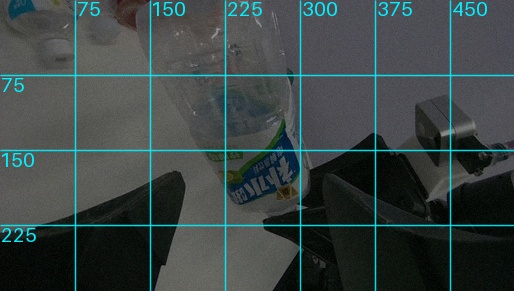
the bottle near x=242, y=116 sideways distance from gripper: 0.2 inches left
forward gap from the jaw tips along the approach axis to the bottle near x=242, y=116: 0.8 inches
